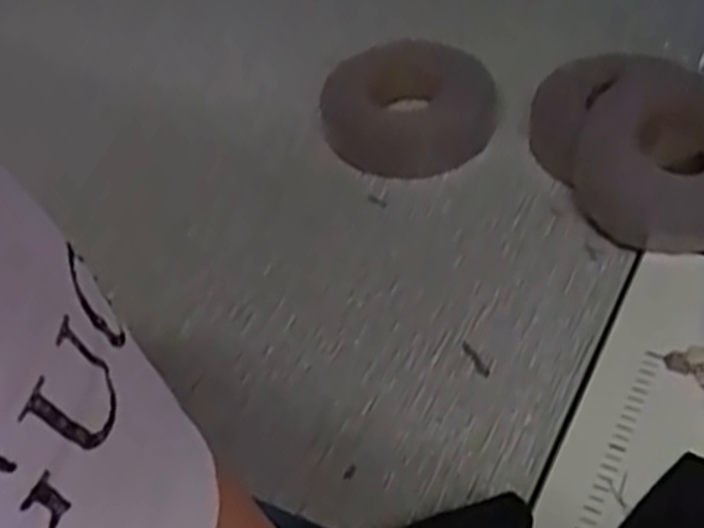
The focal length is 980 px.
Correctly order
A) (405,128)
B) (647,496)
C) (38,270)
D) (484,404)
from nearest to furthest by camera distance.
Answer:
(38,270), (647,496), (484,404), (405,128)

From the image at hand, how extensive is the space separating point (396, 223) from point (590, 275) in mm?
100

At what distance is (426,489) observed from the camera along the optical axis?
0.385 m

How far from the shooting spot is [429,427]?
0.407 meters

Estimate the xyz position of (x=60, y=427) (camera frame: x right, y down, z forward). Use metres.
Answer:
(-0.057, 0.032, 0.194)

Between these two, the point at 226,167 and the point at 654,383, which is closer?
the point at 654,383

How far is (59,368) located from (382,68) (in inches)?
14.69

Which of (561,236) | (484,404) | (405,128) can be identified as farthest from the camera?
(405,128)

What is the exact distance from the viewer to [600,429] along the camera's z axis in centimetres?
38.4

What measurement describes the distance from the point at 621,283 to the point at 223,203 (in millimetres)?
211

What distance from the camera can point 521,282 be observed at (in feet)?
1.477

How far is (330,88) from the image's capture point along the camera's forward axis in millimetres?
531

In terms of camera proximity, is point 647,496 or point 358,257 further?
point 358,257

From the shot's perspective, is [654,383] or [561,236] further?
[561,236]

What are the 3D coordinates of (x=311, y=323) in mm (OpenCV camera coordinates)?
(-19, 28, 456)

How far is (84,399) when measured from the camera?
20.0 cm

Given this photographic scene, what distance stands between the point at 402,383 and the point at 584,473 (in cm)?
8.9

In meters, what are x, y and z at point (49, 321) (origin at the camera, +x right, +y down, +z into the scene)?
(-0.061, 0.012, 0.199)

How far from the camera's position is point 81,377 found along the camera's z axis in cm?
20.2

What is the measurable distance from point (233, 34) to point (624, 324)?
282 mm

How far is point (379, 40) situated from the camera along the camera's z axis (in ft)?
1.808

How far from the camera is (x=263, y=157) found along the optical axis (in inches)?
20.87

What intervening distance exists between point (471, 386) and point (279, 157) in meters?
0.182
